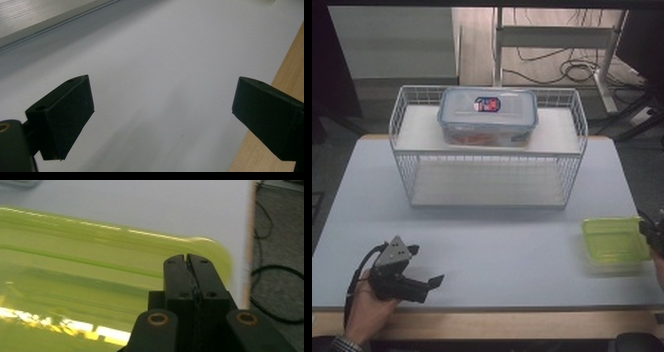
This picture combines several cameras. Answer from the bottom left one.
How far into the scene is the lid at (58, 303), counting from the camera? Its depth is about 17.7 cm.
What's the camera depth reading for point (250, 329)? The camera is 6.6 cm from point (250, 329).
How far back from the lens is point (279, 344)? About 6.1 cm from the camera.
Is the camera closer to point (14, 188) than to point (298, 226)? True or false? true
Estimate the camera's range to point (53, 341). Point (53, 341) sits about 16.4 cm away.
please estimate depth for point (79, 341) I'd say 16.4 cm.
